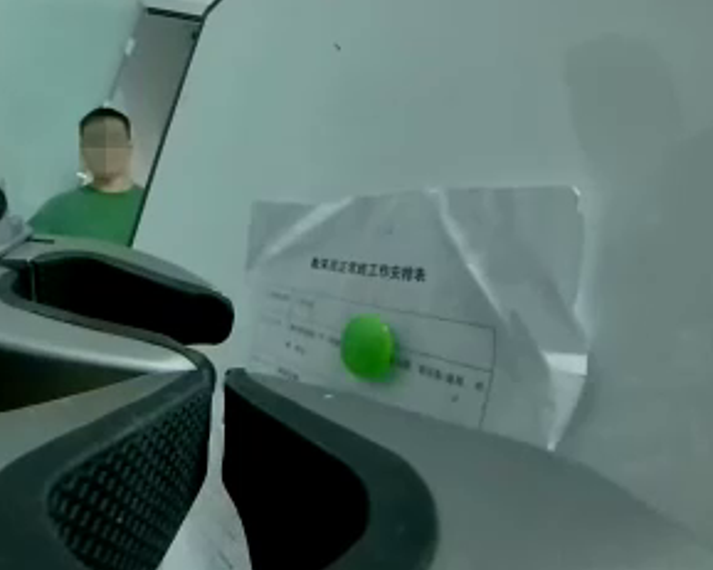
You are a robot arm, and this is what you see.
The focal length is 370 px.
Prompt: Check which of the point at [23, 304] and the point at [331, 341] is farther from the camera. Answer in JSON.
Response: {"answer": "point at [331, 341]"}

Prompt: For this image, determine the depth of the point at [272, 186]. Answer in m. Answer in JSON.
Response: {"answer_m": 0.273}

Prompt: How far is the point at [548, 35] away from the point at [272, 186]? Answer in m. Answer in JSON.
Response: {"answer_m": 0.203}

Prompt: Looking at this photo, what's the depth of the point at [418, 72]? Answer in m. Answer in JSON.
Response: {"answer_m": 0.194}

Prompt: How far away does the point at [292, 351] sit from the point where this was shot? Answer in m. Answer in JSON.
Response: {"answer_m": 0.225}

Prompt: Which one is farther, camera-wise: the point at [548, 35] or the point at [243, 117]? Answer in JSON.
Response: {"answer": "point at [243, 117]"}

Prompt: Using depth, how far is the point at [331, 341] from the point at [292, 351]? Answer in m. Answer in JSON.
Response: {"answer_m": 0.031}

